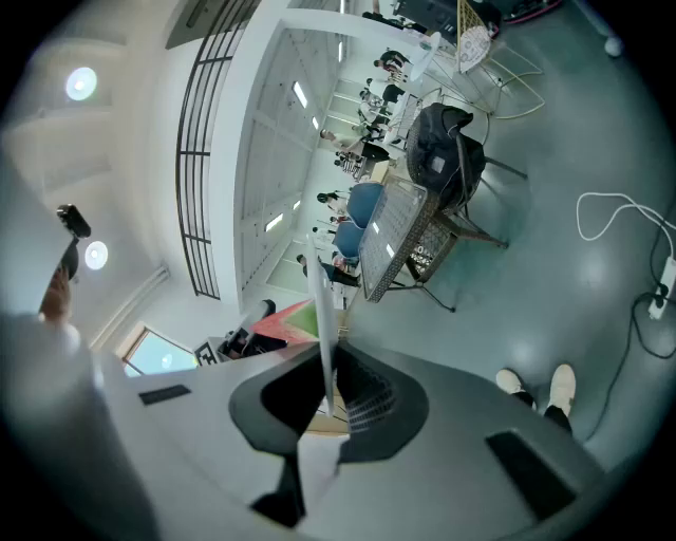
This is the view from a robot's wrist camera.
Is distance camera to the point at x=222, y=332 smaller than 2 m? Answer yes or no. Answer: No
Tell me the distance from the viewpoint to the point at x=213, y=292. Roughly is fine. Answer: 3.21 m
